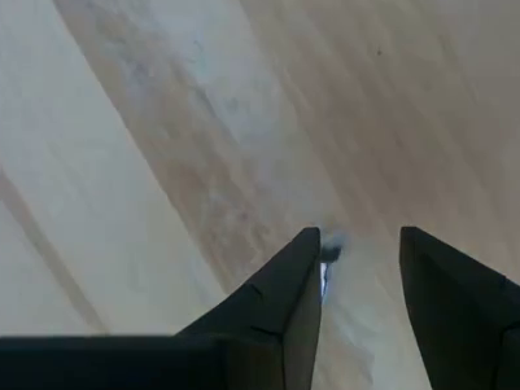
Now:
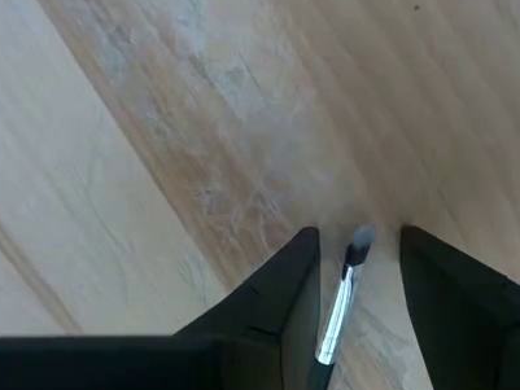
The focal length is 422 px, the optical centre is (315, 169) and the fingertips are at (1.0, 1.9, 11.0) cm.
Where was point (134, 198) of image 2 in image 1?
[149, 203]
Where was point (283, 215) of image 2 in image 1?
[268, 219]
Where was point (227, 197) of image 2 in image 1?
[222, 205]
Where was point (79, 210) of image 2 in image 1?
[101, 213]
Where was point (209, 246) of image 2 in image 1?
[207, 247]
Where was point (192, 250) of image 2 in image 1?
[192, 250]
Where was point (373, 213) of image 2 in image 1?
[342, 219]
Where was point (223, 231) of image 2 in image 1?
[218, 233]
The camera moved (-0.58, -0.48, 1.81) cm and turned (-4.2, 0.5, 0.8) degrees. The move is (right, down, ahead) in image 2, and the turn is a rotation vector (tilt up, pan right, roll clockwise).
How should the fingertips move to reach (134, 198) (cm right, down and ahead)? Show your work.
In image 1: (149, 203)
Lens distortion: small
Without the rotation = (149, 203) rotated by (4.2, -0.5, -0.8) degrees = (146, 174)
Shift in y = 174 − 198 = -24 px
Pixels from centre = 174 − 169 = 5 px
Depth = (focal length × move down − pixels from centre × move ahead) / shift = (422 × (-0.48) − 5 × 1.81) / (-24) = (-202.56 − 9.05) / (-24) = -211.61 / (-24) = 8.8 cm
Right of the camera = (x − centre x) × depth / focal length = (134 − 315) × 8.8 / 422 = -3.8 cm
Down from the camera = (y − centre y) × depth / focal length = (198 − 169) × 8.8 / 422 = 0.6 cm
Offset = (right, down, depth) − fingertips = (-3.8, 0.6, 8.8) − (1.0, 1.9, 11.0) = (-4.8, -1.3, -2.2) cm
Between the fingers? no
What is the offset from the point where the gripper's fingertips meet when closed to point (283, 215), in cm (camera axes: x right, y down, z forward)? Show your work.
In image 1: (268, 219)
Lens distortion: small
Without the rotation = (268, 219) rotated by (4.2, -0.5, -0.8) degrees = (265, 189)
Shift in y = 189 − 215 = -26 px
Pixels from centre = 189 − 169 = 20 px
Depth = (focal length × move down − pixels from centre × move ahead) / shift = (422 × (-0.48) − 20 × 1.81) / (-26) = (-202.56 − 36.2) / (-26) = -238.76 / (-26) = 9.2 cm
Right of the camera = (x − centre x) × depth / focal length = (283 − 315) × 9.2 / 422 = -0.7 cm
Down from the camera = (y − centre y) × depth / focal length = (215 − 169) × 9.2 / 422 = 1.0 cm
Offset = (right, down, depth) − fingertips = (-0.7, 1.0, 9.2) − (1.0, 1.9, 11.0) = (-1.7, -0.9, -1.8) cm
Between the fingers? maybe
